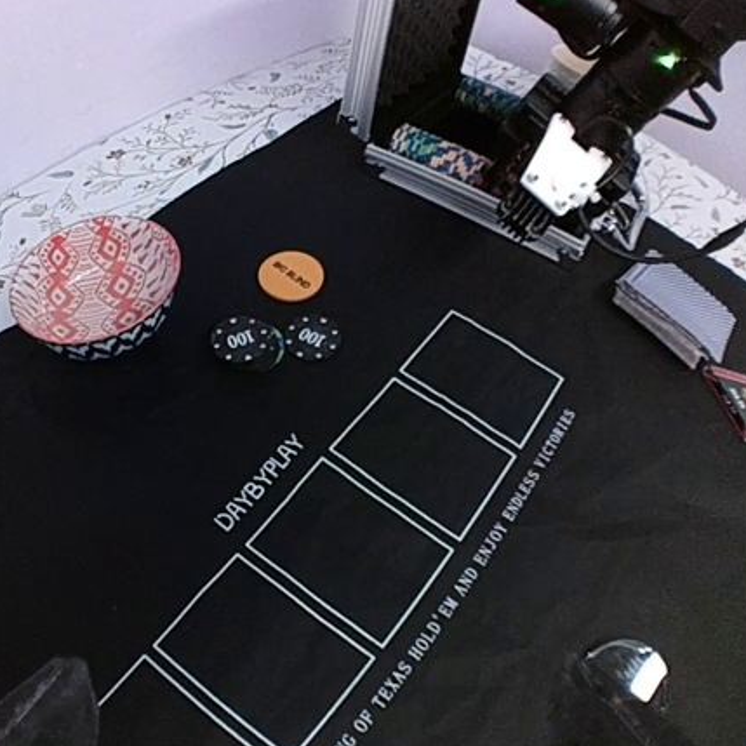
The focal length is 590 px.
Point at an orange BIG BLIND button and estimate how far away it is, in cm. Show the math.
Pixel: (293, 277)
Edges: (259, 276), (324, 276)
Span in pixels = 324 - 259 = 65 px
Actual span ≈ 4.8 cm
Distance = focal length × actual span / span in pixels = 590 × 4.8 / 65 = 43.6 cm
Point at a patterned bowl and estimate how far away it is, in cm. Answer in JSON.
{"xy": [94, 286], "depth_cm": 40.8}
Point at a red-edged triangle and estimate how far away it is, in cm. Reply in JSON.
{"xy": [745, 395], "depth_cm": 38.6}
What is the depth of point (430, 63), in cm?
52.0
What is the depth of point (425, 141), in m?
0.476
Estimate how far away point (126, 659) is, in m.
0.283
